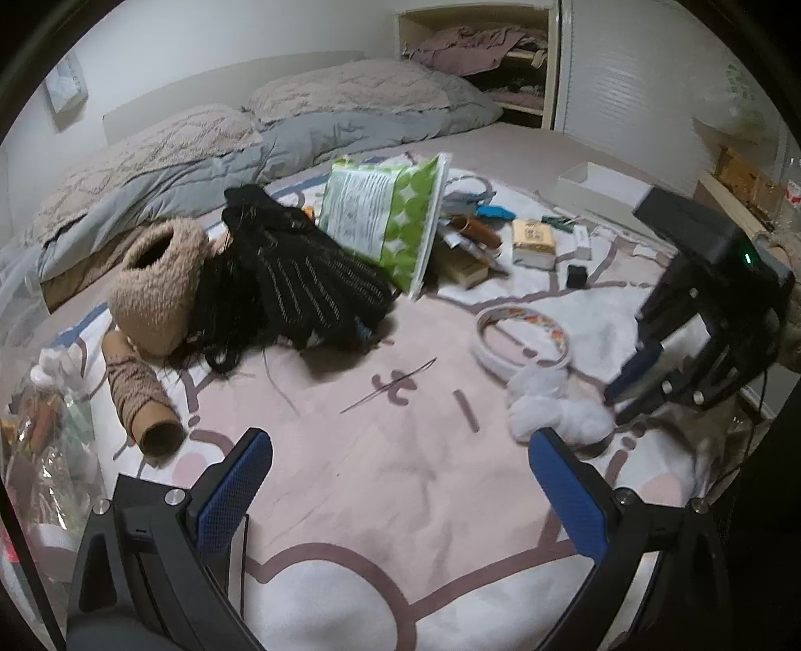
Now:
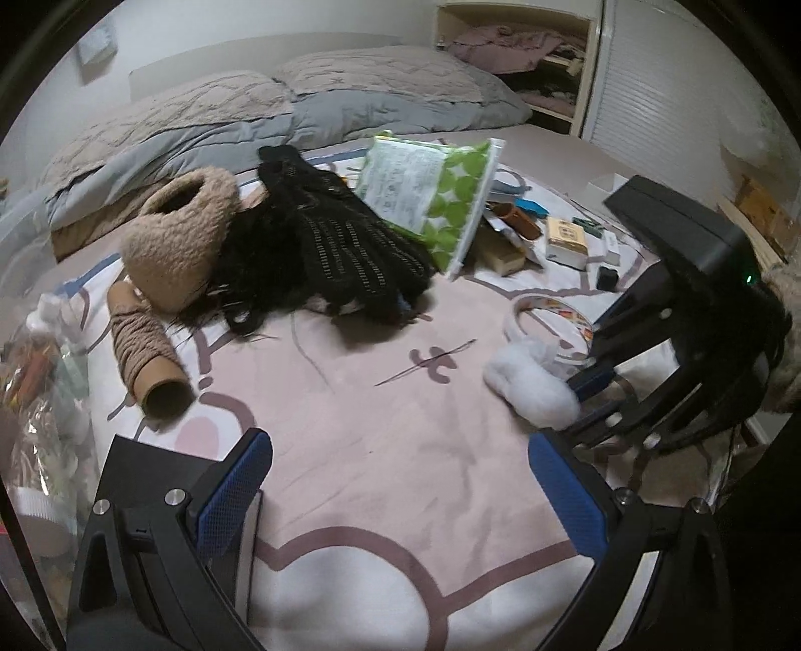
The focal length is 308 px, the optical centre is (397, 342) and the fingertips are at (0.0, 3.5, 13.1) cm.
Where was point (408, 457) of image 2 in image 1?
[371, 477]
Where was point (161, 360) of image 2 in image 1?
[153, 405]
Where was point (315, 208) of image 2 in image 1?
[274, 249]
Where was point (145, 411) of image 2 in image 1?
[143, 451]
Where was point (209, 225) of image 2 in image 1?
[181, 277]
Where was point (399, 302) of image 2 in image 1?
[359, 331]
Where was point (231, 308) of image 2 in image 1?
[209, 351]
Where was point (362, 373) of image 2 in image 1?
[329, 401]
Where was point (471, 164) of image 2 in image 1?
[419, 184]
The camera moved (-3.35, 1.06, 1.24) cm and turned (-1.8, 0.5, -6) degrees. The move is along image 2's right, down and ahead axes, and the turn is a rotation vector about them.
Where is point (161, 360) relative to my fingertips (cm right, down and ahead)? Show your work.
In image 1: (153, 405)
Lens distortion: too large to triangulate
Depth by eye ≈ 17.7 cm
Right of the camera ≈ -17.3 cm
Down from the camera ≈ 1.3 cm
Offset = (right, down, depth) − fingertips = (-17.3, 1.3, 17.7) − (0.0, 3.5, 13.1) = (-17.3, -2.2, 4.6) cm
Between the fingers? no
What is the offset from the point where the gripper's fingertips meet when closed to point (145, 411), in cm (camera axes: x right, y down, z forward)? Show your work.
In image 1: (143, 451)
Lens distortion: too large to triangulate
Depth by eye ≈ 16.2 cm
Right of the camera ≈ -18.2 cm
Down from the camera ≈ 4.9 cm
Offset = (right, down, depth) − fingertips = (-18.2, 4.9, 16.2) − (0.0, 3.5, 13.1) = (-18.2, 1.4, 3.1) cm
Between the fingers? no
